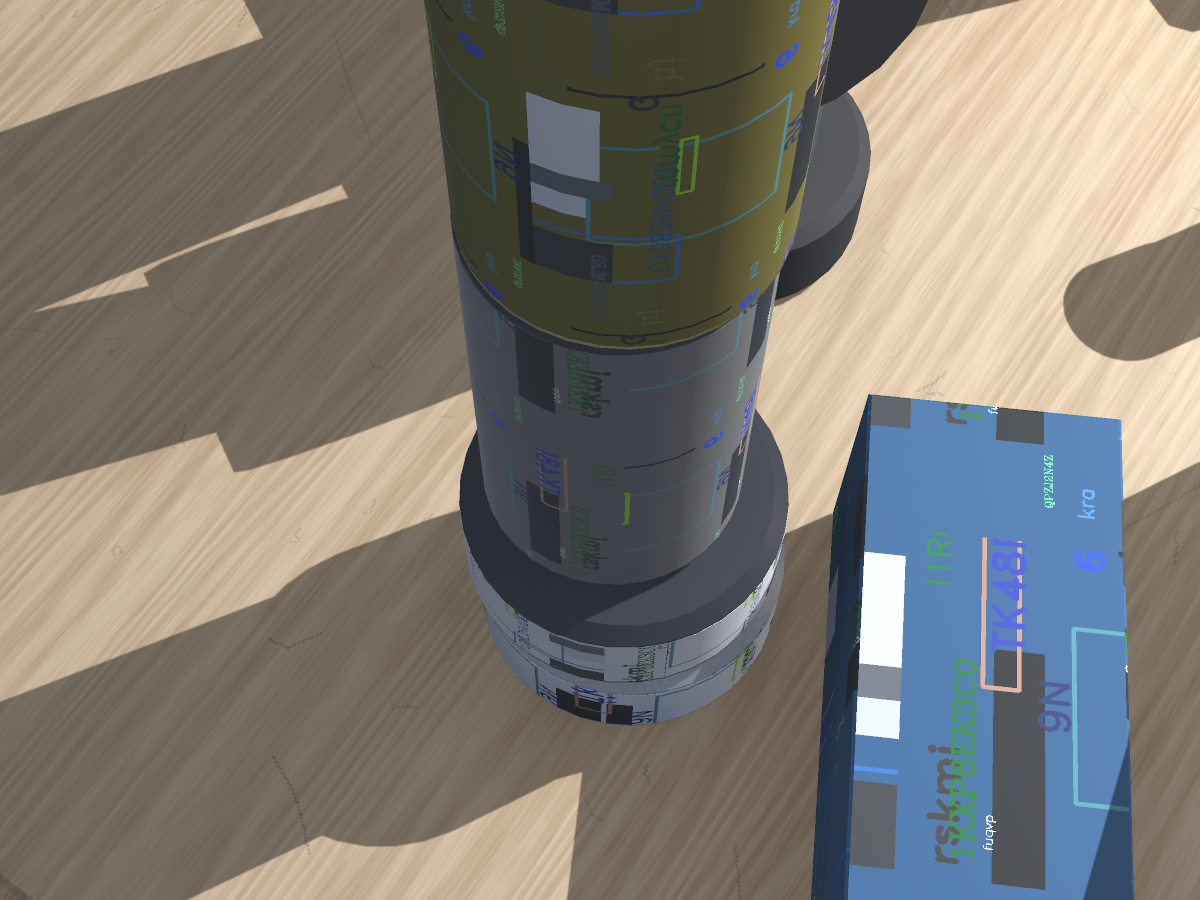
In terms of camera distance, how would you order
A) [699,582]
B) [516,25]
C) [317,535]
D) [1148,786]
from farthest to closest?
[317,535] > [1148,786] > [699,582] > [516,25]

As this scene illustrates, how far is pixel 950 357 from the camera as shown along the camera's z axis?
538 mm

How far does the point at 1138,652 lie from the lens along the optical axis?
1.620ft

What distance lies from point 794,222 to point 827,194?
0.217 metres

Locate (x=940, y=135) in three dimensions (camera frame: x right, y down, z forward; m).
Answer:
(0.114, -0.106, 0.576)

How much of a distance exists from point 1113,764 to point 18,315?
0.354 metres

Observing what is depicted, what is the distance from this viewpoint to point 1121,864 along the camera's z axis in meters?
0.392

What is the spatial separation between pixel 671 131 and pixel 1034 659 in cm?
20.9

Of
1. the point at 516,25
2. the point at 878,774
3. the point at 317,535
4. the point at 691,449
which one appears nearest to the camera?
the point at 516,25

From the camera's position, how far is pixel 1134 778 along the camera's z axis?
47.7 cm

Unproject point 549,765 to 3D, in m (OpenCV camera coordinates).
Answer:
(-0.014, 0.088, 0.478)

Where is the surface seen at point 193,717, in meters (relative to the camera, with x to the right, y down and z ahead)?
(-0.114, 0.075, 0.484)

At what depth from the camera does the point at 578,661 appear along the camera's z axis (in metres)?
0.438

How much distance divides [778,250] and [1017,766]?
15.8cm

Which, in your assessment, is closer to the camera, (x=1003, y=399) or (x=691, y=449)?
(x=691, y=449)

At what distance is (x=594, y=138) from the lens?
0.257m

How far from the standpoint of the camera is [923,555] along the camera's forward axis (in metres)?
0.426

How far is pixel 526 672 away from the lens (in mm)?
473

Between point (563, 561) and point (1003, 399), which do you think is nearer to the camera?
point (563, 561)

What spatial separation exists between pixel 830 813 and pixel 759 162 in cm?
21.5

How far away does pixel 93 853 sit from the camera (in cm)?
46.6

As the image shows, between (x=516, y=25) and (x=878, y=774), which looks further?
(x=878, y=774)

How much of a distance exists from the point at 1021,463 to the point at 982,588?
1.45 inches
